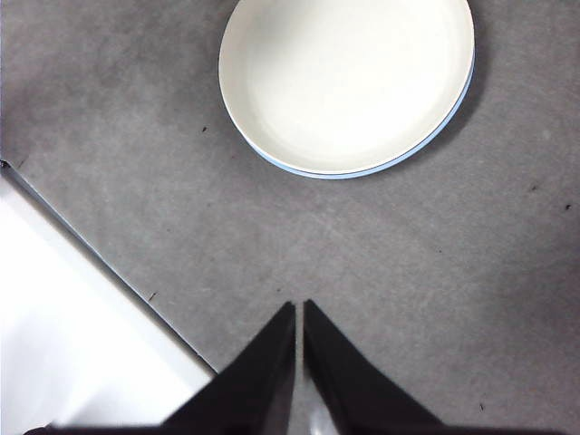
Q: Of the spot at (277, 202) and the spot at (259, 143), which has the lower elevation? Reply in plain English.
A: The one that's lower is the spot at (277, 202).
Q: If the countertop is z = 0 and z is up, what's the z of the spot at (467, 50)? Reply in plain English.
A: Relative to the countertop, the height of the spot at (467, 50) is 2.8cm.
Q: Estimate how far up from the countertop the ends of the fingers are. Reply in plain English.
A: The fingertips are 19.3cm off the countertop.
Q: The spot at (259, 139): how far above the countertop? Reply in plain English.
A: Relative to the countertop, the height of the spot at (259, 139) is 2.1cm.
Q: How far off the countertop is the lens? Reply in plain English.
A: The camera is 31.5cm above the countertop.
